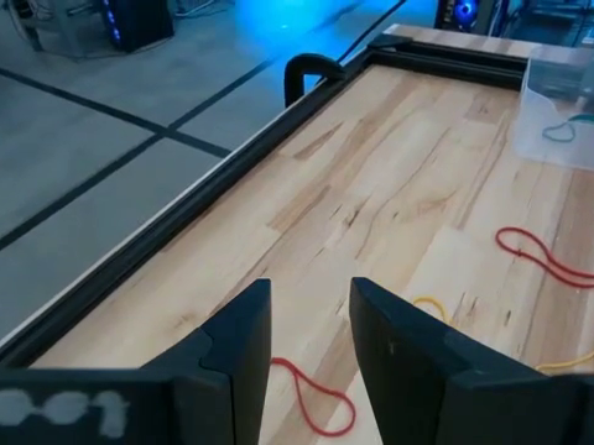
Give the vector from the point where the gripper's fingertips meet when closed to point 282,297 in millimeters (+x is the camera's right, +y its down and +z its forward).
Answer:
(-18, 46, 245)

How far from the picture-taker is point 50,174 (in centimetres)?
194.3

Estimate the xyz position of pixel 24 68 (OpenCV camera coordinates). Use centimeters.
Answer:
(-206.2, -116.5, 291.2)

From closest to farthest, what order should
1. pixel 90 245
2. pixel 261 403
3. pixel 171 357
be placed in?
pixel 171 357 → pixel 261 403 → pixel 90 245

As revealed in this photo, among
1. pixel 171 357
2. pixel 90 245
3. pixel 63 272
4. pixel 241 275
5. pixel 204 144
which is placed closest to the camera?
pixel 171 357

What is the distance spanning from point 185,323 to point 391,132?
0.359 meters

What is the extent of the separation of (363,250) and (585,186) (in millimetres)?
260

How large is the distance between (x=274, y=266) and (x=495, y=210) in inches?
9.29

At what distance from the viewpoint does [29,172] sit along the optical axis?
196.8 cm

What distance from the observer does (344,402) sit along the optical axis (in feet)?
0.942

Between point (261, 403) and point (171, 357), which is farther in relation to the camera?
point (261, 403)

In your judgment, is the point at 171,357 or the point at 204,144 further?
the point at 204,144

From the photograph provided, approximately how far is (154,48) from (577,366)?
3.366 metres

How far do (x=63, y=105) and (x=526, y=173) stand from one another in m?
2.740

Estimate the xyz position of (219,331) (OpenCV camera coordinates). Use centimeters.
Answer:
(-1.4, 2.0, 7.2)

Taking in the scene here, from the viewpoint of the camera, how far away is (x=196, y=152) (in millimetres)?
2024

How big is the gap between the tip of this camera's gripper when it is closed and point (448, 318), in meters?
0.260

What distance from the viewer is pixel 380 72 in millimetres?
663

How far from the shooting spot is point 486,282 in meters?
0.358

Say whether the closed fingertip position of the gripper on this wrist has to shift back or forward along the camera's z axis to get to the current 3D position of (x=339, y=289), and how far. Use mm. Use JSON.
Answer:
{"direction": "forward", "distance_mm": 249}

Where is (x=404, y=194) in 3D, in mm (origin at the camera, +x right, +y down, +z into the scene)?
(117, -30, 446)

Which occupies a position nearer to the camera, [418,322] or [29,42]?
[418,322]

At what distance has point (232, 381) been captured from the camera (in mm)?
56

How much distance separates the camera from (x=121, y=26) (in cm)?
288.4

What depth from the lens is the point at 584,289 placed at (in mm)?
348

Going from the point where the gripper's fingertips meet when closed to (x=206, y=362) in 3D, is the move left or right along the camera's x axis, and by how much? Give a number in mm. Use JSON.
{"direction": "left", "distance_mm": 19}

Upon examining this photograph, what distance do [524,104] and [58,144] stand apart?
233.3 centimetres
